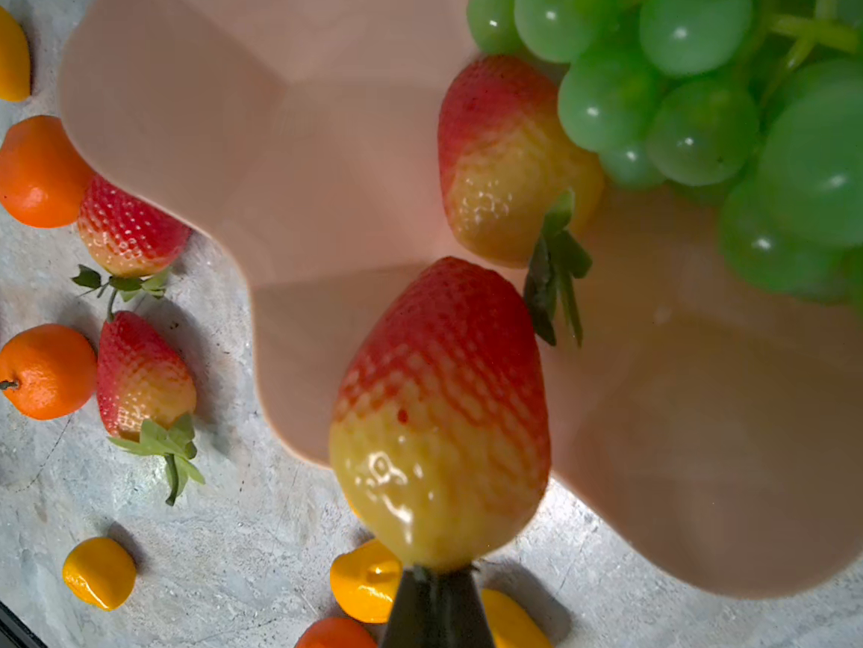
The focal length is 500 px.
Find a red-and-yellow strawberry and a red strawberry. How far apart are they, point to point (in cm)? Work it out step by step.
Red-and-yellow strawberry: at (511, 164), depth ≈ 11.3 cm
Red strawberry: at (440, 410), depth ≈ 8.7 cm
Difference across the image ≈ 4.9 cm
Depth difference = 11.3 - 8.7 = 2.6 cm
Total distance = sqrt(difference across the image^2 + depth difference^2) = sqrt(4.9^2 + 2.6^2) = 5.5 cm
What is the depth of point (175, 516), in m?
0.250
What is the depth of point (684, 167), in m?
0.092
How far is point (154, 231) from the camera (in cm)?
19.1
